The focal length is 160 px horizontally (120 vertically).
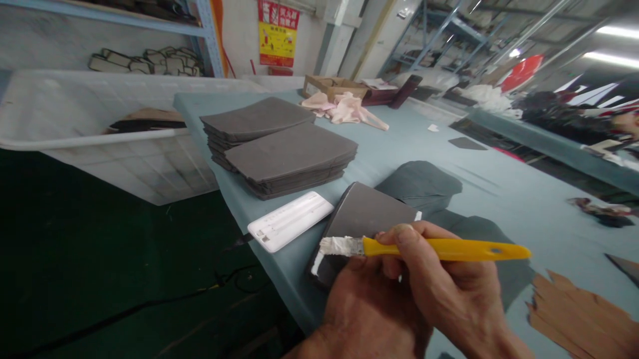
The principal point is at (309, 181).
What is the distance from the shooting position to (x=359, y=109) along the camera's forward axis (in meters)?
0.68

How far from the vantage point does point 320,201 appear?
297 millimetres

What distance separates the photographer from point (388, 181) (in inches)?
13.93

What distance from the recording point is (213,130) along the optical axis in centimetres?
26.3

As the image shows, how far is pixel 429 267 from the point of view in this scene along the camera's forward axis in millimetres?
118

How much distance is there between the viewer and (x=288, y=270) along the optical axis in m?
0.23

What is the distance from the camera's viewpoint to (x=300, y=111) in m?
0.37

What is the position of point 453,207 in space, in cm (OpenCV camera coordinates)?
(37.2, 8.9, 40.9)

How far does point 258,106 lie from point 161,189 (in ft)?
2.89

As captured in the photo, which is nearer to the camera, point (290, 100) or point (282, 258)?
point (282, 258)

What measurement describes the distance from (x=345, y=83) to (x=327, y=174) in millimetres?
857

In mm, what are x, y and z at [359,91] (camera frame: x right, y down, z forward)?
(236, -573, 752)

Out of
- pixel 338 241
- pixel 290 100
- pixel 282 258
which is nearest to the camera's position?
pixel 338 241

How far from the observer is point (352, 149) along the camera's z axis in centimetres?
29.4

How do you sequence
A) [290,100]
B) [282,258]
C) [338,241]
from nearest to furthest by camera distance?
[338,241] < [282,258] < [290,100]

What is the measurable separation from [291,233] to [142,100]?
1.38m

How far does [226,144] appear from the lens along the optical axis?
27.0 cm

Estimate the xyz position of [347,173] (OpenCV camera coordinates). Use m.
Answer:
(0.101, -0.030, 0.418)

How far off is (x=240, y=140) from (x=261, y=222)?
0.18 m

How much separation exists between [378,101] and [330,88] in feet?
1.19

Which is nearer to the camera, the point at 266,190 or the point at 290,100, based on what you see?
the point at 266,190

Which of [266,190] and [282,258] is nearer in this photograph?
[282,258]

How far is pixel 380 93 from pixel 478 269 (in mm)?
1048
